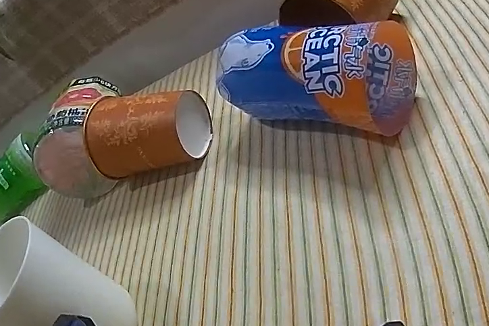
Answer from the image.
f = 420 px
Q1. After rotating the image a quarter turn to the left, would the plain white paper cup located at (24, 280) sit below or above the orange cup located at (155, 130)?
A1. below

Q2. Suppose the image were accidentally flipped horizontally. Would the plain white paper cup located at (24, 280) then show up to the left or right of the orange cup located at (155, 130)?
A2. right

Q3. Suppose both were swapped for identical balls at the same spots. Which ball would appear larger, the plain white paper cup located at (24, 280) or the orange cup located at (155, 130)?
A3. the plain white paper cup

